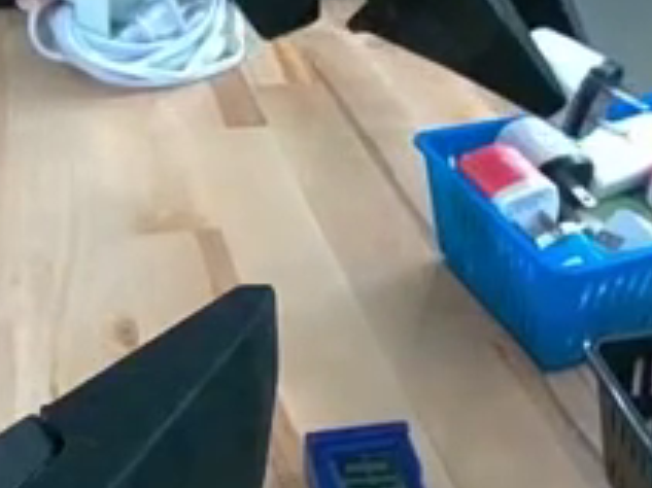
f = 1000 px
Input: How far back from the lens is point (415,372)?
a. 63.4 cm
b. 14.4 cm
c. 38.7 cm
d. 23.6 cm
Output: c
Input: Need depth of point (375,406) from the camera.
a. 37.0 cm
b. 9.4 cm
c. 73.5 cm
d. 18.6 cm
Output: a
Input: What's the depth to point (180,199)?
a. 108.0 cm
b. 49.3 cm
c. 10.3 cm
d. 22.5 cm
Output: b
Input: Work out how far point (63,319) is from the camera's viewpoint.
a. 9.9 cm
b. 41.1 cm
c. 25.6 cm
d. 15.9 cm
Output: b
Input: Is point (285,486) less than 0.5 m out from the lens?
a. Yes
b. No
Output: a
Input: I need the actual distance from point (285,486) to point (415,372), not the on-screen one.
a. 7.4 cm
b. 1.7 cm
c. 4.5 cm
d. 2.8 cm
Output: a
